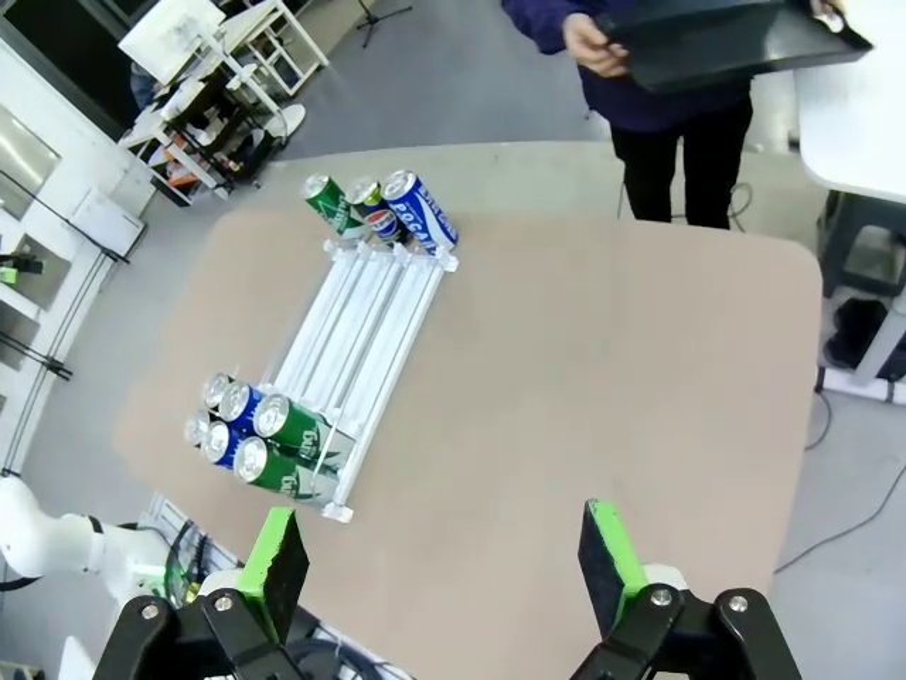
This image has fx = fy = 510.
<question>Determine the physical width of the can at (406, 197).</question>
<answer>2.0 inches</answer>
